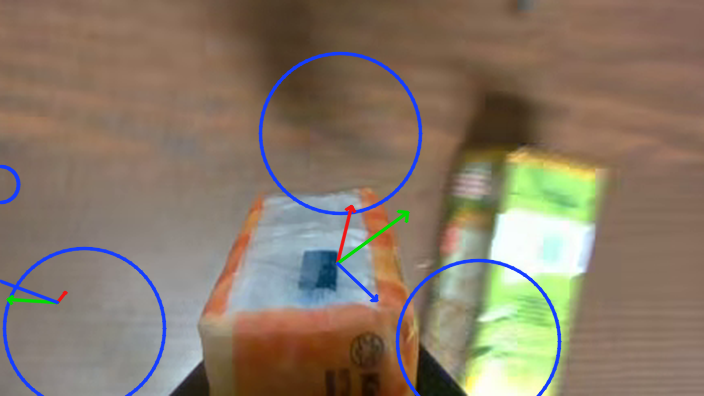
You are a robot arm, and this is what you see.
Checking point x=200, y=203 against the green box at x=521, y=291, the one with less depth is the green box at x=521, y=291.
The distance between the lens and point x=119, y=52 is 22cm.
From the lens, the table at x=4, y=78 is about 22cm away.
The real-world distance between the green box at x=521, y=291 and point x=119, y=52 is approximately 19cm.
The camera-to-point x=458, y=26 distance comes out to 25cm.
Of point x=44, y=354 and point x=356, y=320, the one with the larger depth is point x=44, y=354.
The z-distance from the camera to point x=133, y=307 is 23cm.
